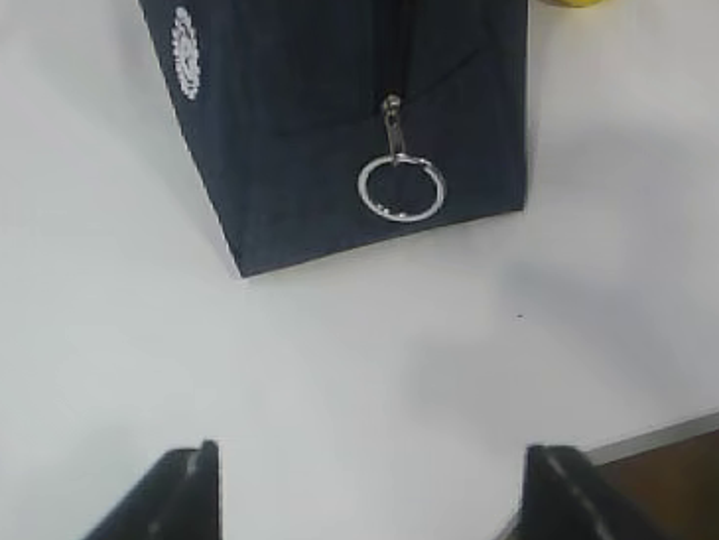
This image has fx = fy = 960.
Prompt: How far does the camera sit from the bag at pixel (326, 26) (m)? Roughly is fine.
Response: Roughly 0.28m.

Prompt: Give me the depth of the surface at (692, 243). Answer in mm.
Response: 362mm or so.

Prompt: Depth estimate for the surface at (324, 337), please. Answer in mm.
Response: About 336mm.

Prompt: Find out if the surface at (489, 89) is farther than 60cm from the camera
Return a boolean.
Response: False

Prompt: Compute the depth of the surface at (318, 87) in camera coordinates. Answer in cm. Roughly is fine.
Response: That's 30cm.

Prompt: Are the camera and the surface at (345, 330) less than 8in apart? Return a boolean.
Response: False

